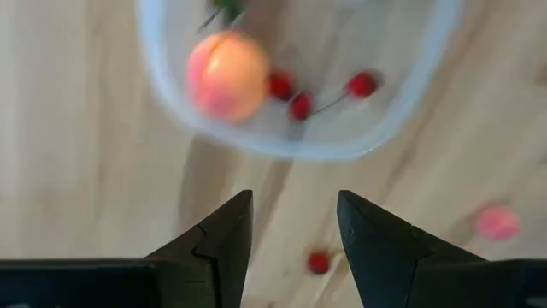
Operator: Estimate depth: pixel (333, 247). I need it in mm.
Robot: 283 millimeters
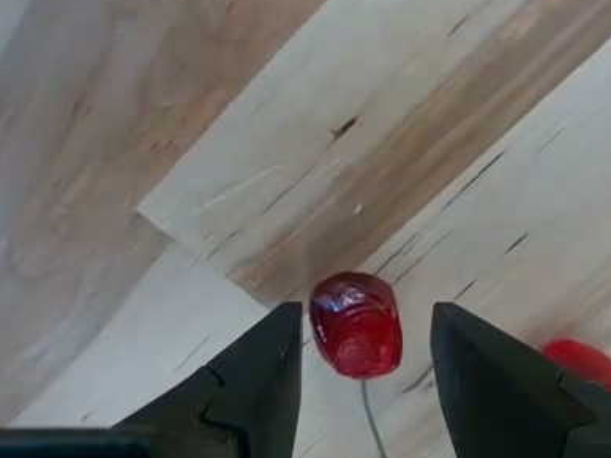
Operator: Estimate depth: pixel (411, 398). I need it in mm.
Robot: 132 millimeters
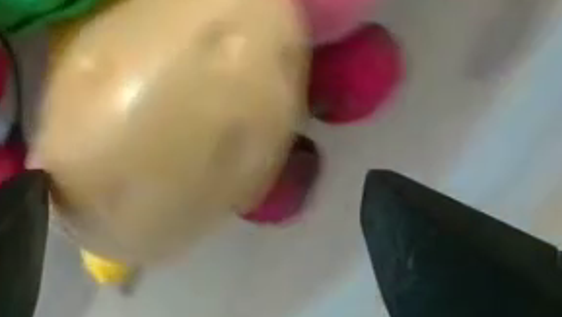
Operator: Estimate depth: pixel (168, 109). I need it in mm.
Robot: 99 millimeters
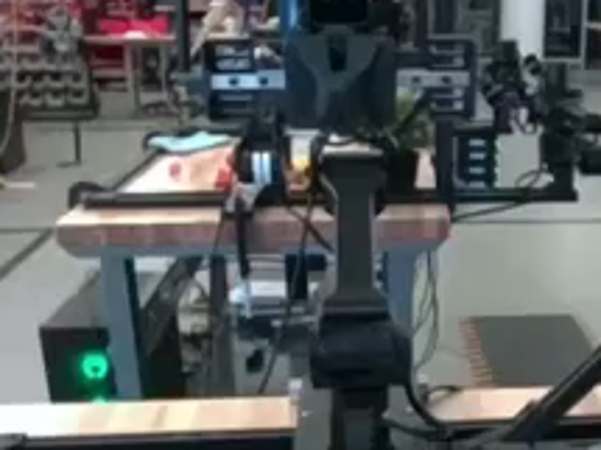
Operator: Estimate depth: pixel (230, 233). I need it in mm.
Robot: 1925 millimeters
